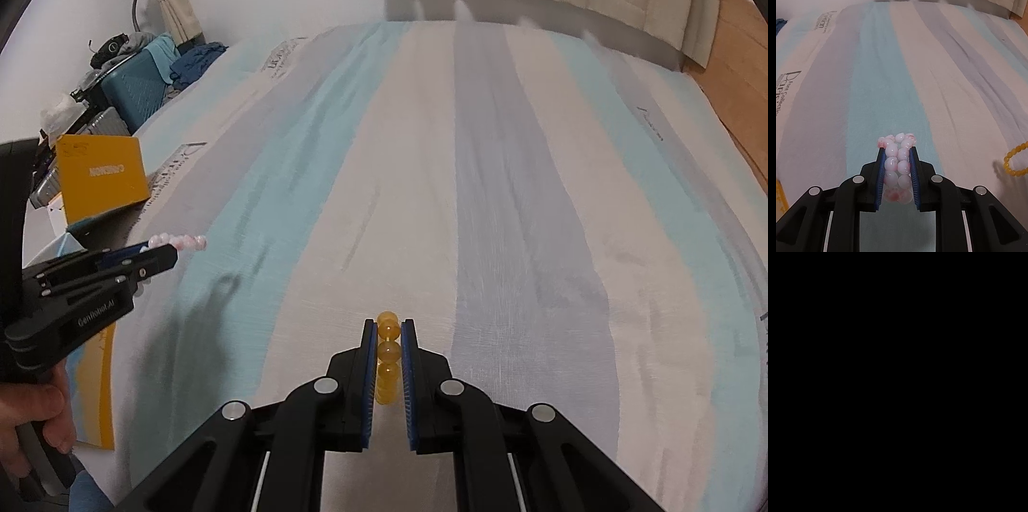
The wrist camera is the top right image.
Could you work out the distance between pixel (982, 46) and pixel (936, 110), in mm?
=> 452 millimeters.
Could you work out the distance between pixel (952, 19) and pixel (822, 91), in mm?
=> 749 millimeters.
Could you work out the distance between pixel (1000, 174) and pixel (871, 183), in mm?
=> 236 millimeters.
